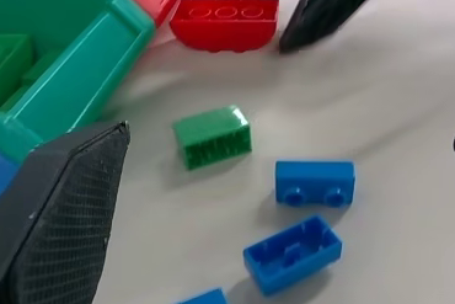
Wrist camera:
- From this view, does the green block @ x=212, y=137 appear wider than 50mm?
- No
- Would the small blue brick @ x=301, y=250 turn out too wide for fingers spreading to 8mm?
- Yes
- To reach the small blue brick @ x=301, y=250, does the green block @ x=212, y=137 need to go left or right, judging by the image?
- Right
- In the wrist camera image, which vertical direction is the small blue brick @ x=301, y=250 from the green block @ x=212, y=137? Reply with down or up.
- Down
